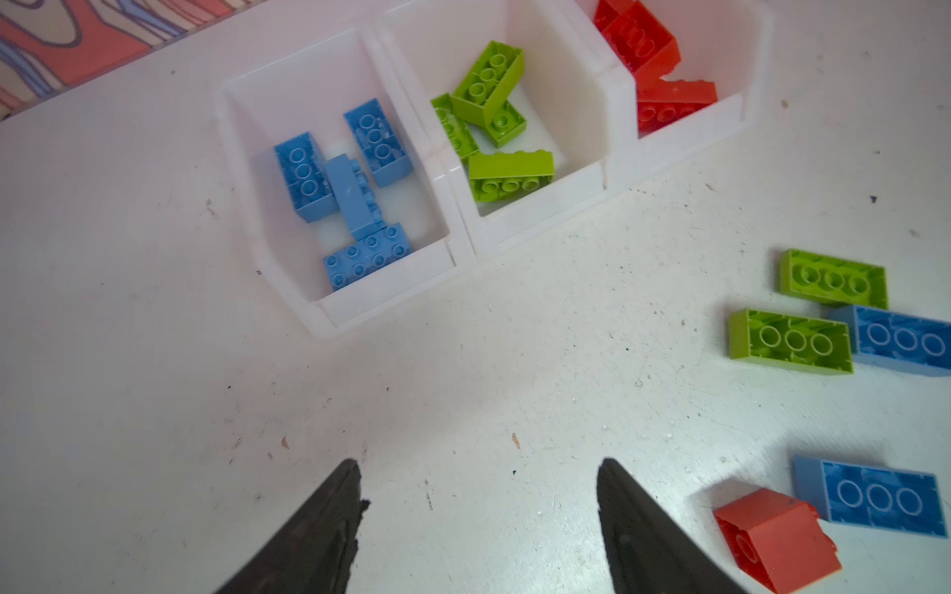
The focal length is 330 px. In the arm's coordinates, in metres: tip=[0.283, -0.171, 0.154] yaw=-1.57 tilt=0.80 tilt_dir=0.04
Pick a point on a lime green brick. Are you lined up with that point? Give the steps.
Lime green brick: at (480, 95)
Going straight down, the gripper lands at: (485, 443)
Error right in the image ~ 0.001 m
Error up in the image ~ 0.239 m
Image right, in the arm's axes = (cos(yaw), sin(yaw)) = (cos(-1.57), sin(-1.57)) = (0.001, -1.000)
Image up, in the arm's axes = (-sin(yaw), cos(yaw)) = (1.000, 0.001)
Move = error right * image right + error up * image up = 0.001 * (0.001, -1.000) + 0.239 * (1.000, 0.001) = (0.239, -0.001) m
Goal = tip + move = (0.283, -0.171) + (0.239, -0.001) = (0.522, -0.172) m
Distance to move = sqrt(0.239**2 + (-0.001)**2) = 0.239 m
Lined up (within 0.02 m)? 0.239 >= 0.02, so no
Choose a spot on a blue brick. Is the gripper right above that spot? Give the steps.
Blue brick: at (863, 496)
Going straight down, the gripper lands at: (485, 443)
Error right in the image ~ 0.226 m
Error up in the image ~ -0.028 m
Image right, in the arm's axes = (cos(yaw), sin(yaw)) = (cos(-1.57), sin(-1.57)) = (0.001, -1.000)
Image up, in the arm's axes = (-sin(yaw), cos(yaw)) = (1.000, 0.001)
Move = error right * image right + error up * image up = 0.226 * (0.001, -1.000) + (-0.028) * (1.000, 0.001) = (-0.028, -0.226) m
Goal = tip + move = (0.283, -0.171) + (-0.028, -0.226) = (0.255, -0.397) m
Distance to move = sqrt((-0.028)**2 + (-0.226)**2) = 0.228 m
Lined up (within 0.02 m)? 0.228 >= 0.02, so no
